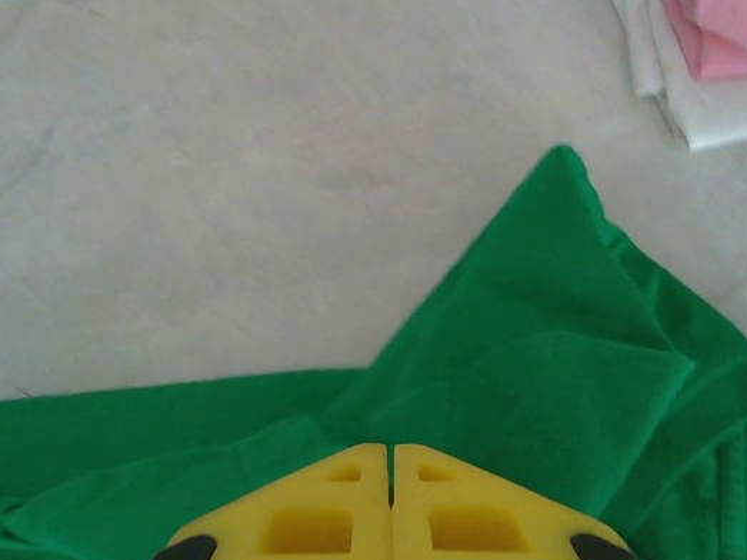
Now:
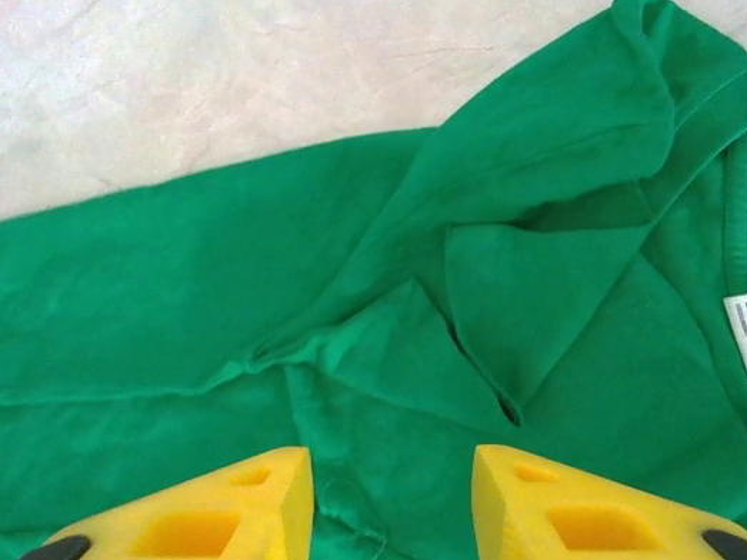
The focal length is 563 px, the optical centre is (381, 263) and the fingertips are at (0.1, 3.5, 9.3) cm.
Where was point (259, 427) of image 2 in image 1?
out of view
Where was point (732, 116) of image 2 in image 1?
[727, 407]
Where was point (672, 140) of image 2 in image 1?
[661, 418]
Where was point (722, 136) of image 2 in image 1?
[716, 425]
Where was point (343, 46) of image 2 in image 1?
[304, 265]
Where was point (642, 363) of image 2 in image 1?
out of view
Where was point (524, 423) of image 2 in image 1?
out of view
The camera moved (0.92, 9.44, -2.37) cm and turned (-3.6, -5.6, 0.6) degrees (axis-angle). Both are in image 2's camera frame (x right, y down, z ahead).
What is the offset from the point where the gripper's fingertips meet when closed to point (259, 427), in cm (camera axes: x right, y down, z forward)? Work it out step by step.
Match in image 1: out of view, so can't triangulate
Depth ≈ 26.6 cm
Right of the camera = (x - centre x) · depth / focal length = (259 - 381) · 26.6 / 563 = -5.8 cm
Down from the camera = (y - centre y) · depth / focal length = (427 - 263) · 26.6 / 563 = 7.7 cm
Offset = (right, down, depth) - fingertips = (-5.8, 7.7, 26.6) - (0.1, 3.5, 9.3) = (-5.9, 4.2, 17.3) cm
Is that point where the fingertips would close? no
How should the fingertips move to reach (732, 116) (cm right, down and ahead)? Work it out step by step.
Match in image 1: (727, 407)
Lens distortion: small
Without the rotation = (727, 407) rotated by (3.6, 5.6, -0.6) degrees = (804, 374)
Parallax in y = 374 - 116 = 258 px
Pixels from centre = 374 - 263 = 111 px
Depth = (focal length · move down - pixels from centre · move ahead) / parallax = (563 · 9.44 - 111 · (-2.37)) / 258 = (5314.72 - (-263.07)) / 258 = 5577.79 / 258 = 21.6 cm
Right of the camera = (x - centre x) · depth / focal length = (732 - 381) · 21.6 / 563 = 13.5 cm
Down from the camera = (y - centre y) · depth / focal length = (116 - 263) · 21.6 / 563 = -5.6 cm
Offset = (right, down, depth) - fingertips = (13.5, -5.6, 21.6) - (0.1, 3.5, 9.3) = (13.4, -9.1, 12.3) cm
Is that point where the fingertips would close? no
